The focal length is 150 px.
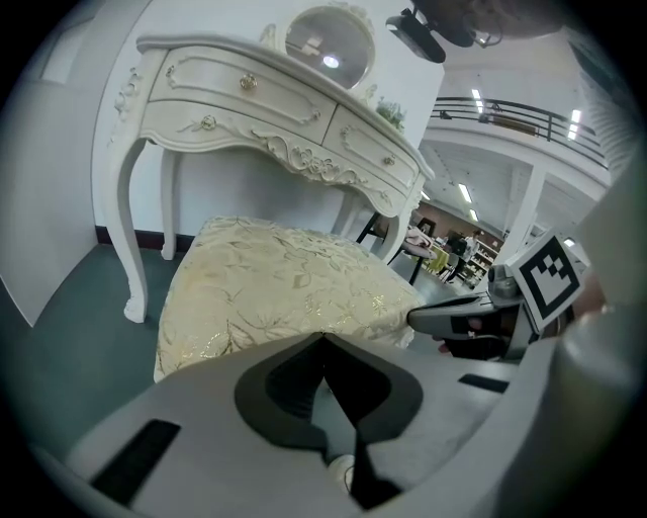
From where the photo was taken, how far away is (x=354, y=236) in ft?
3.501

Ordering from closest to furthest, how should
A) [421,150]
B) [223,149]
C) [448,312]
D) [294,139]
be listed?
[448,312] → [223,149] → [294,139] → [421,150]

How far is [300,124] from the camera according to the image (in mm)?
288

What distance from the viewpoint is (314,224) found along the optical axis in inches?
39.23

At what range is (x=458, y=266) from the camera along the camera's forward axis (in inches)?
111.61

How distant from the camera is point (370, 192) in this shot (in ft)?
1.525

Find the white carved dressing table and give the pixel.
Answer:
(253, 102)

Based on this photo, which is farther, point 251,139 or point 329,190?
point 329,190

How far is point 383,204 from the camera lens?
0.504m

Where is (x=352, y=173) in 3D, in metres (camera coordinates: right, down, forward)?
(0.084, -0.257, 0.411)

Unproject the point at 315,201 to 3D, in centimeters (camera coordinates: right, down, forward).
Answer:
(-4.8, -36.2, 90.1)

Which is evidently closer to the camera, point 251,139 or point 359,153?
point 251,139

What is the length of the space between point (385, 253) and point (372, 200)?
11.68 inches

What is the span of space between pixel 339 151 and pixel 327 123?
0.079 metres

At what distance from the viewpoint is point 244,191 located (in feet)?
2.299

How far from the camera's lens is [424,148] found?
2.562 m

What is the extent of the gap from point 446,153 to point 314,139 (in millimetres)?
3816

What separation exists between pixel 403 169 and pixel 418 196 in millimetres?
183
